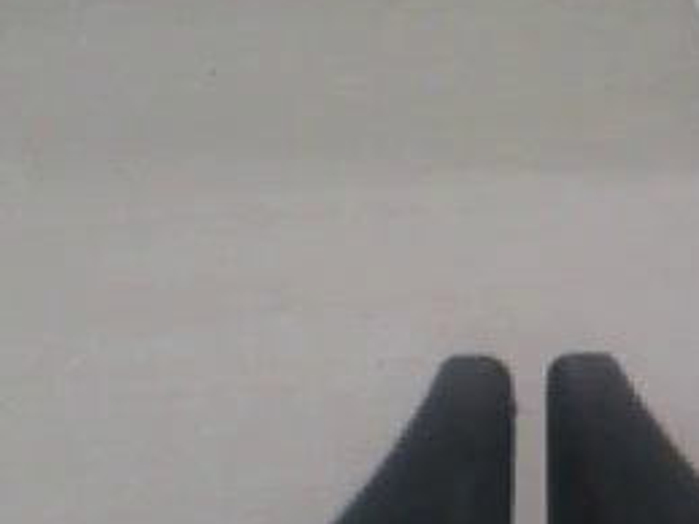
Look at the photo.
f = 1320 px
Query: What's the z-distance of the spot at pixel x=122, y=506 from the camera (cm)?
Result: 37.6
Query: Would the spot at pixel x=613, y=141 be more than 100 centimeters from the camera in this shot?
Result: No.
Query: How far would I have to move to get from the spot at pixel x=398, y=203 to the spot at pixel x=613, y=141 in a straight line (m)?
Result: 0.085
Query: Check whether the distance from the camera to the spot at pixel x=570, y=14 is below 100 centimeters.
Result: Yes.
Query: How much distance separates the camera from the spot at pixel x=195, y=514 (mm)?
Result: 369
